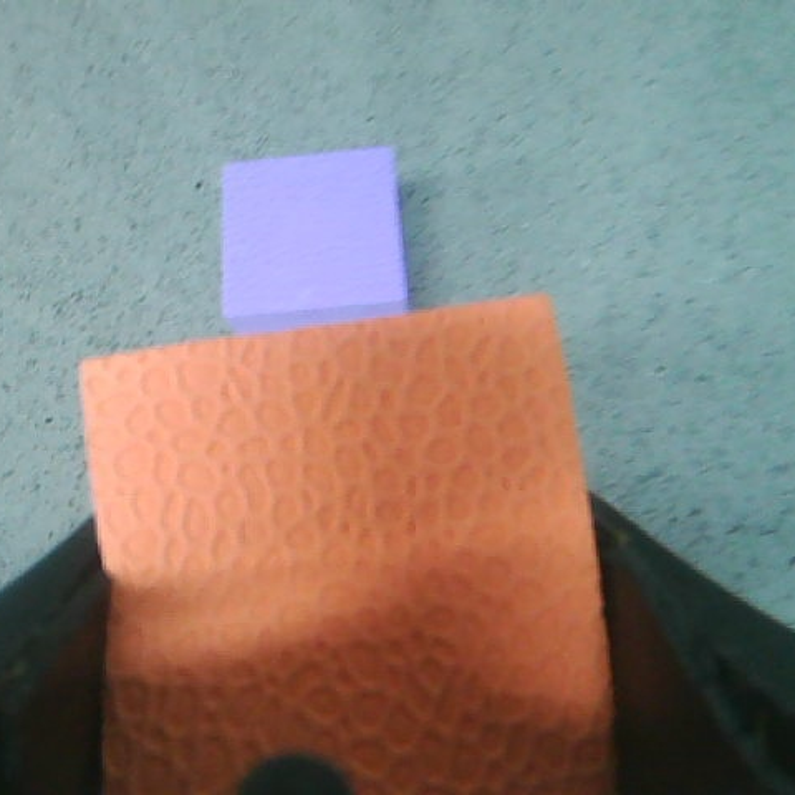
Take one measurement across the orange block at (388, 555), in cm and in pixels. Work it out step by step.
Actual size ≈ 5.7 cm
Edges: (109, 573), (594, 543)
Apparent size = √((594 - 109)² + (573 - 543)²) = 486 px
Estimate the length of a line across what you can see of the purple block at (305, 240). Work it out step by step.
Actual size ≈ 5.9 cm
Edges: (223, 248), (401, 232)
Apparent size = √((401 - 223)² + (248 - 232)²) = 179 px
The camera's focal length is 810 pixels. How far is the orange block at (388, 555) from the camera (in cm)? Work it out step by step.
Distance = focal length · actual size / apparent size = 810 · 5.7 / 486 = 9.5 cm
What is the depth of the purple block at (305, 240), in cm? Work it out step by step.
Distance = focal length · actual size / apparent size = 810 · 5.9 / 179 = 26.7 cm
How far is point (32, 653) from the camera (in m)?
0.077
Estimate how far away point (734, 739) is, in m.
0.072
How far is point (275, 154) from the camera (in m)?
0.353
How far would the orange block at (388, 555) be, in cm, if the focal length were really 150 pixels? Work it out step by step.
Distance = focal length · actual size / apparent size = 150 · 5.7 / 486 = 1.8 cm
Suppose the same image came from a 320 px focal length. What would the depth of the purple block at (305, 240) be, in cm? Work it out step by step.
Distance = focal length · actual size / apparent size = 320 · 5.9 / 179 = 10.5 cm
